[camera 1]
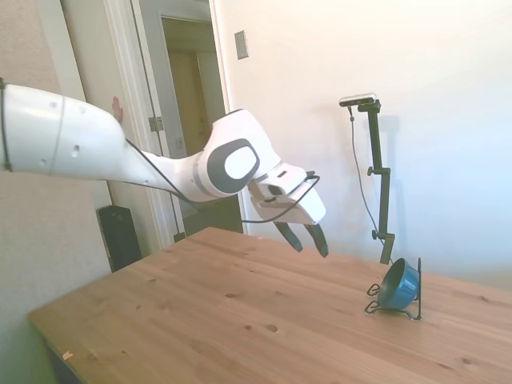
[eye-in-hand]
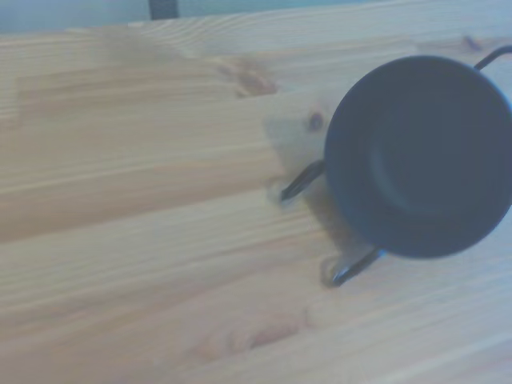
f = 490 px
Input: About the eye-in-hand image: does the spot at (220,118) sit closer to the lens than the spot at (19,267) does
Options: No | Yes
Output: No
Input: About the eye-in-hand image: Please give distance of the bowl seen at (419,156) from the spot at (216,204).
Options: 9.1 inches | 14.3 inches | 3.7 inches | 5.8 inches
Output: 5.8 inches
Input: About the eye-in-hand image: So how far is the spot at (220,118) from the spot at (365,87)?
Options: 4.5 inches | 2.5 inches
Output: 4.5 inches
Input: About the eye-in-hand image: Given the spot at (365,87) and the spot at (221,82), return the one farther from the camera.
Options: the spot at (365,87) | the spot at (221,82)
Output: the spot at (221,82)
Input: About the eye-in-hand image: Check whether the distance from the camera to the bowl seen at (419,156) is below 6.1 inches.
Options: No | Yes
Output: No
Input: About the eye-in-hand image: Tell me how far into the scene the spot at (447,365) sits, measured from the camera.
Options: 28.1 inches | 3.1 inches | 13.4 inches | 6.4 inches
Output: 13.4 inches
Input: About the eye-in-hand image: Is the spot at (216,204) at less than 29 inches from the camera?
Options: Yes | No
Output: Yes
